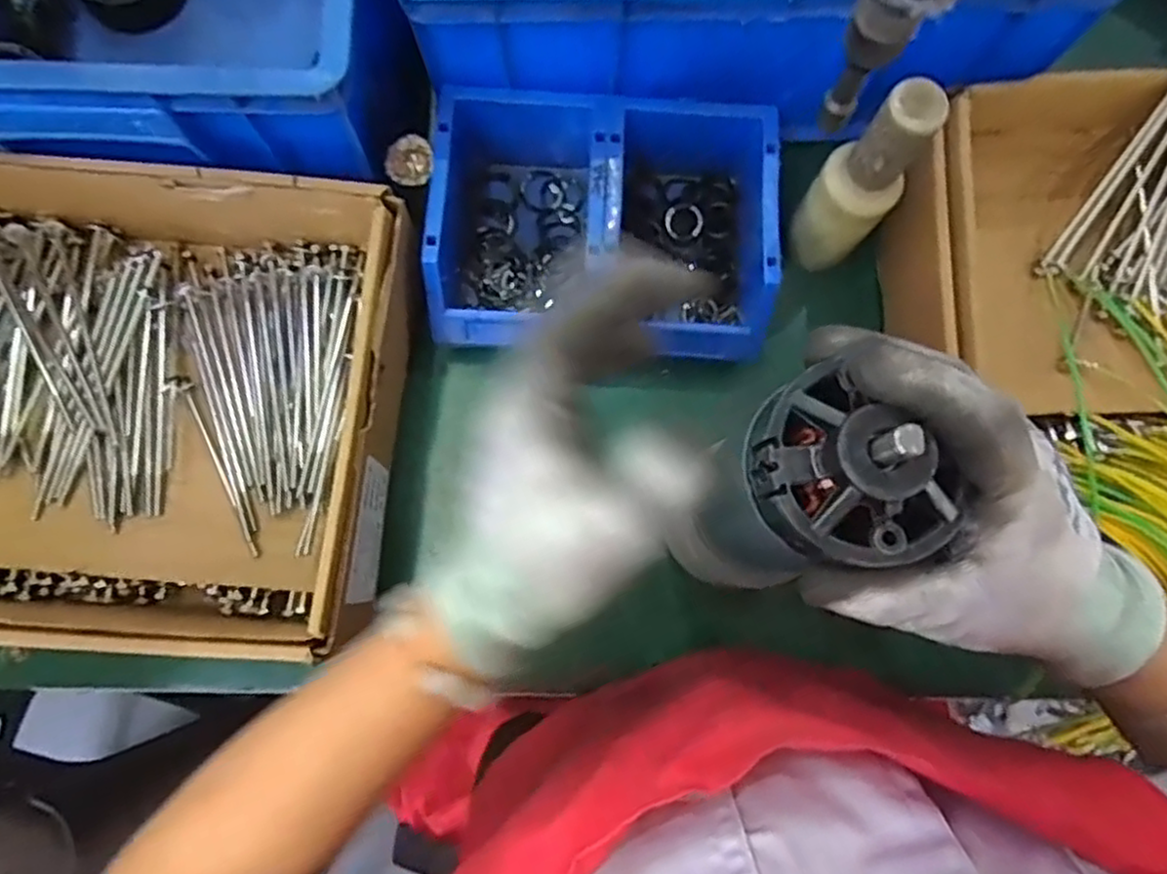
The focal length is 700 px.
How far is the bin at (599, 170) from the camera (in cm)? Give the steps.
Opposite edges: (421, 239), (781, 239)
Actual span: about 23.6 cm
Span in the image = 781 - 421 = 360 px
Distance from the camera = focal length * actual span / span in the image = 700 * 23.6 / 360 = 45.9 cm
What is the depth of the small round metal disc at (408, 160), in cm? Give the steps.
Opposite edges: (408, 133), (408, 187)
Actual span: about 3.4 cm
Span in the image = 187 - 133 = 54 px
Distance from the camera = focal length * actual span / span in the image = 700 * 3.4 / 54 = 44.1 cm
